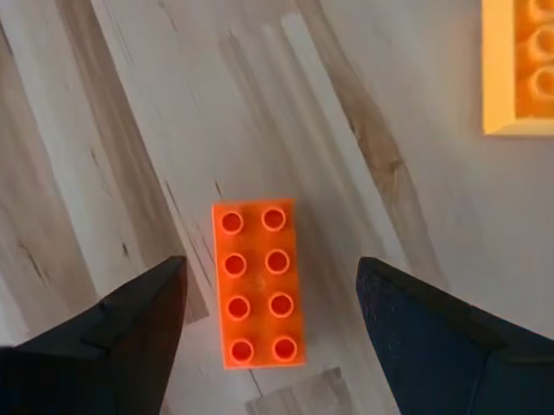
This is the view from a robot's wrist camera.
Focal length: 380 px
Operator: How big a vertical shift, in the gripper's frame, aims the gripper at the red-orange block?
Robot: Looking through the wrist camera, the vertical separation between the gripper's forward line and the red-orange block is 0.012 m down.
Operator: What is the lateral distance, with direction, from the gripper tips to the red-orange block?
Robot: The horizontal offset in the image from the tool tip to the red-orange block is 0.005 m left.
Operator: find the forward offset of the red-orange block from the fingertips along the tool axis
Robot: The approach-axis offset between the TCP and the red-orange block is 0.016 m.
